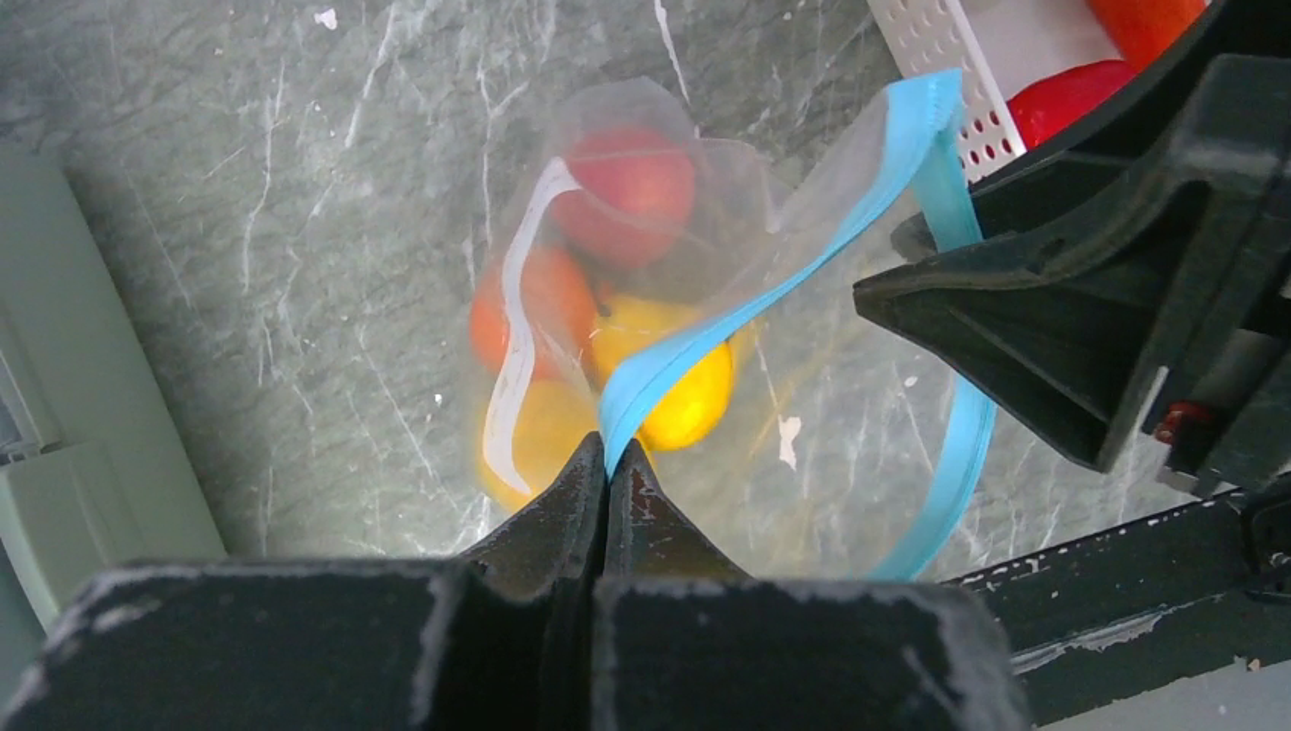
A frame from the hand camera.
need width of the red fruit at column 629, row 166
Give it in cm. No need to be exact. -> 8 centimetres
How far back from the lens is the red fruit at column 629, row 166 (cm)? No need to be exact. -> 37 centimetres
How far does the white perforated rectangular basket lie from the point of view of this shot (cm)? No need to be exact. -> 38 centimetres
